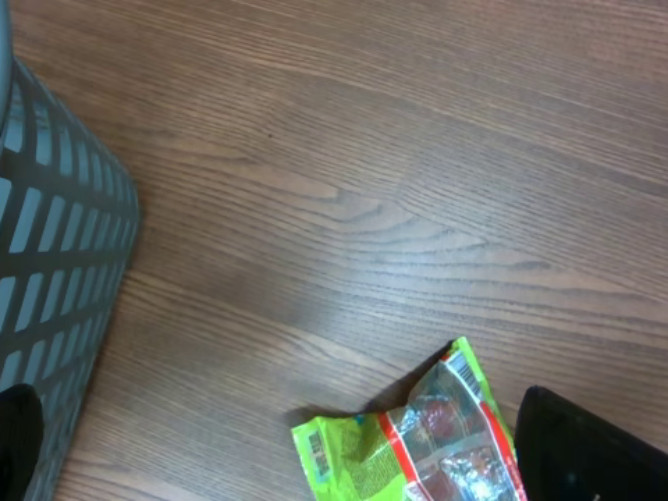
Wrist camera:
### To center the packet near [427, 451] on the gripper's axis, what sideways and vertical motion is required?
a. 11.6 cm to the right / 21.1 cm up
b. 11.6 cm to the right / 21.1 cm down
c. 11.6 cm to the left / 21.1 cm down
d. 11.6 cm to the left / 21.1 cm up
b

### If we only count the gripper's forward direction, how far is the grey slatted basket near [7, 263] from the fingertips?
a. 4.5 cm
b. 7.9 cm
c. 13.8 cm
b

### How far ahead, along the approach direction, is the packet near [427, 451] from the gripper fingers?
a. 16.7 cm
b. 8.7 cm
a

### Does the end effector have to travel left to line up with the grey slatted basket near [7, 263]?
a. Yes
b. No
a

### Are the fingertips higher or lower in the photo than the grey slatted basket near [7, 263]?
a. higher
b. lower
b

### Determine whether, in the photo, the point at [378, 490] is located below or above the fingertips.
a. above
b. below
b

